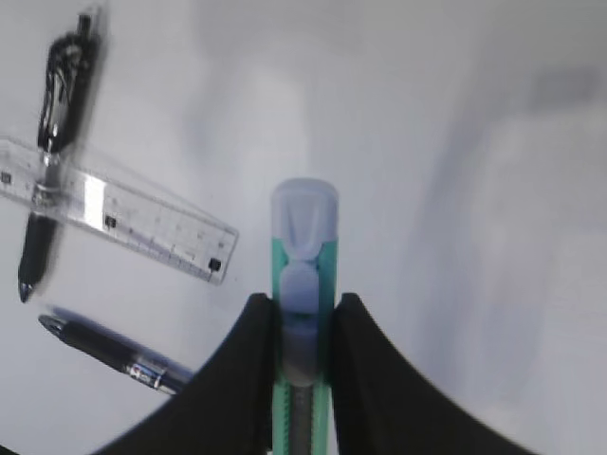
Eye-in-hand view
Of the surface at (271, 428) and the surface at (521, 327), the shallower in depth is the surface at (271, 428).
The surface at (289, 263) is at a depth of 0.10 m.
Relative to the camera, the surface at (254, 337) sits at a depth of 0.09 m.
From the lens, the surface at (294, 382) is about 0.11 m away.
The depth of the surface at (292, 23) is 0.17 m.
